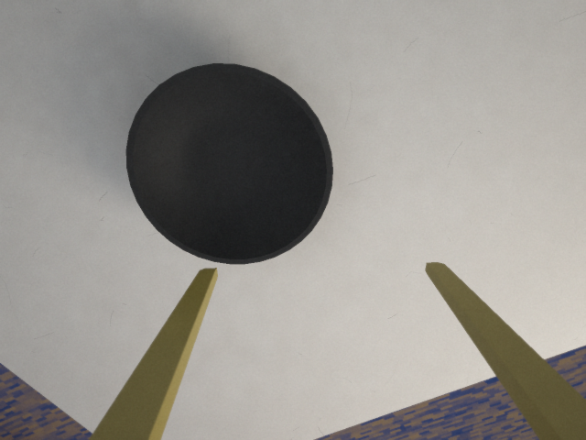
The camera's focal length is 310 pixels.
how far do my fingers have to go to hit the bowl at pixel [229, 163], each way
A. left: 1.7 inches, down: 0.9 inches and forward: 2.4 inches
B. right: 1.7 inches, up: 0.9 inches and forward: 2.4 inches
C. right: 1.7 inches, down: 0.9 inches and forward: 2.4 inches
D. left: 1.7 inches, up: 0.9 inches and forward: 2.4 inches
D.
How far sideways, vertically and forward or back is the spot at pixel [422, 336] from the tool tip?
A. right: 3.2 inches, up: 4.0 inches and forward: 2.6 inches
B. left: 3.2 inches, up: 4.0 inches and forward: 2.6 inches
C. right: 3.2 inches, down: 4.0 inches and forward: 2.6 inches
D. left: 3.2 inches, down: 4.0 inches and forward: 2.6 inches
C.
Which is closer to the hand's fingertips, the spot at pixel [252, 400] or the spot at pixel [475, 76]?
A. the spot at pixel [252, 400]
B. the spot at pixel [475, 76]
B.
